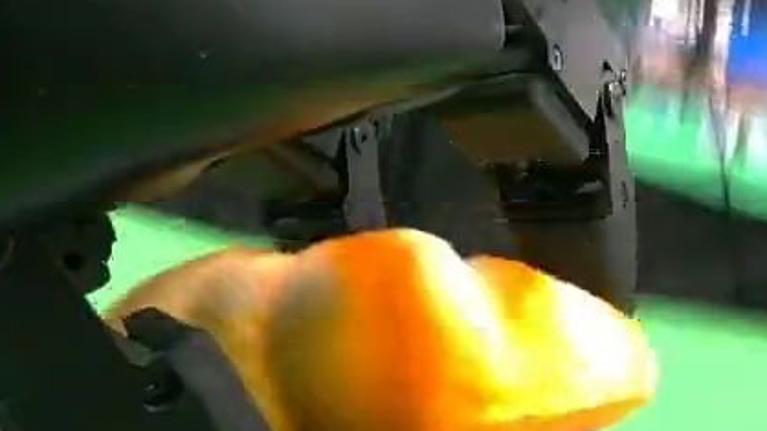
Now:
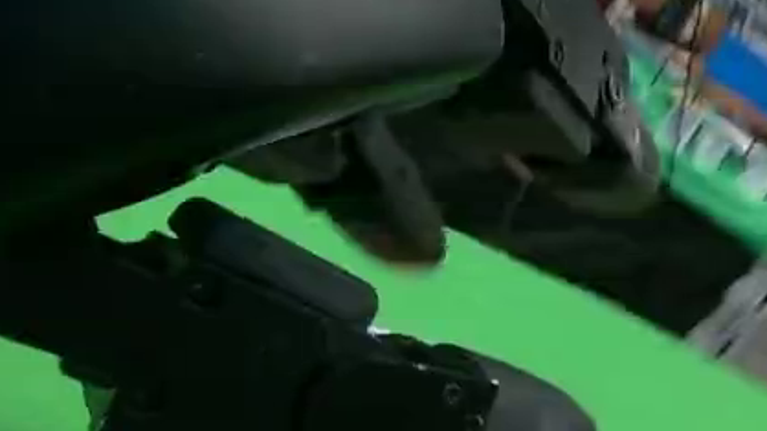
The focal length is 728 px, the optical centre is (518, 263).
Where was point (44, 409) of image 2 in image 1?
out of view
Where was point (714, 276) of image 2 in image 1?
out of view
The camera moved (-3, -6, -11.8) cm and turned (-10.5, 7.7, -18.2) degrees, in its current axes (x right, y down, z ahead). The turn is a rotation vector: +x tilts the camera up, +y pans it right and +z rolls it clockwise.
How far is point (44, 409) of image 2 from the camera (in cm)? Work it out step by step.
In image 1: out of view, so can't triangulate
Depth by eye ~ 27.0 cm
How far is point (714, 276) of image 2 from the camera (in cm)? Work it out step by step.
In image 1: out of view, so can't triangulate
Depth by eye ~ 105.0 cm
